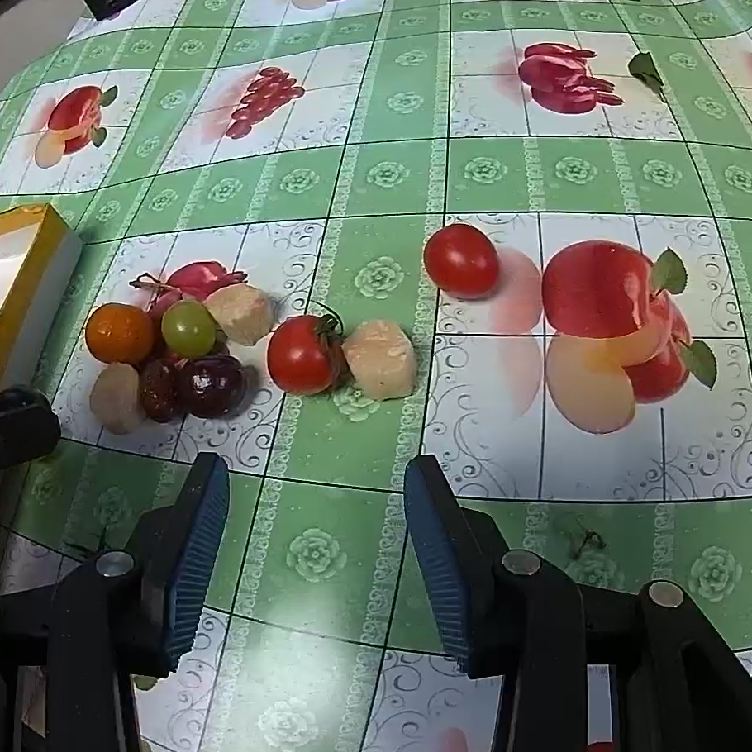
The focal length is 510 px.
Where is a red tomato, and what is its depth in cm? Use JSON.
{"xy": [462, 264], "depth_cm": 19.6}
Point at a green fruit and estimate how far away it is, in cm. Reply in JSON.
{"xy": [186, 324], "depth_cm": 22.8}
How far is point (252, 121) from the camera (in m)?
0.33
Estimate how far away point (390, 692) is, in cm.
14.3
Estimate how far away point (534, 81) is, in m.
0.27
